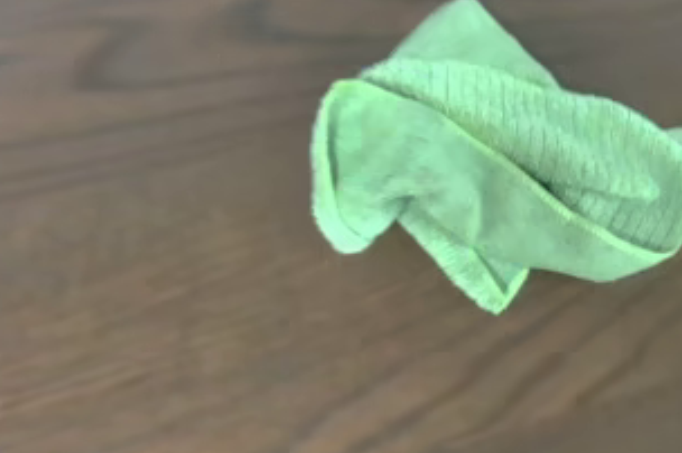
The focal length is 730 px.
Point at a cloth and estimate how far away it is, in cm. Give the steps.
Position in the image: (526, 176)
Edges: (336, 81), (639, 269)
Span in pixels = sqrt((639 - 336)^2 + (269 - 81)^2) = 357 px
Actual span: about 17.5 cm
Distance = focal length * actual span / span in pixels = 730 * 17.5 / 357 = 35.8 cm
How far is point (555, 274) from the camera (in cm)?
37.7
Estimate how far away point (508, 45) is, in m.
0.380
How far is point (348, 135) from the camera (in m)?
0.347
